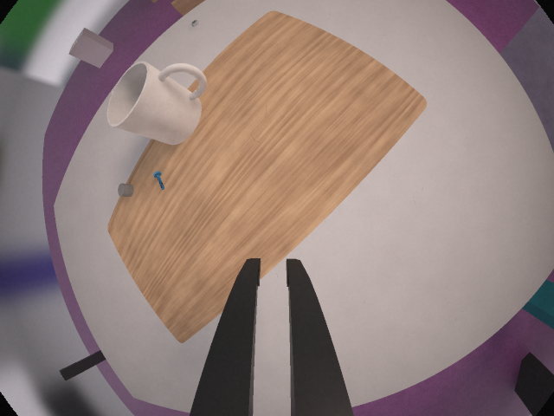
Prompt: On which side, left or right, of the fingers is the bolt at (x=157, y=176)? Answer in a sentence.
Response: With respect to the fingers, the bolt at (x=157, y=176) is located on the left.

Prompt: The cap at (x=125, y=190): how far in front of the fingers, along the direction the hand points (cm)? Answer in a sentence.
Response: The along-axis distance from the fingertips to the cap at (x=125, y=190) works out to 14.9 centimetres.

Prompt: Along the gripper's pointing direction, would the bolt at (x=157, y=176) lie beyond a 20 centimetres advance?
Response: No.

Prompt: In this picture, the cap at (x=125, y=190) is left of the gripper or right? Answer in a sentence.
Response: To bring the tool in line with the cap at (x=125, y=190), nudge it left.

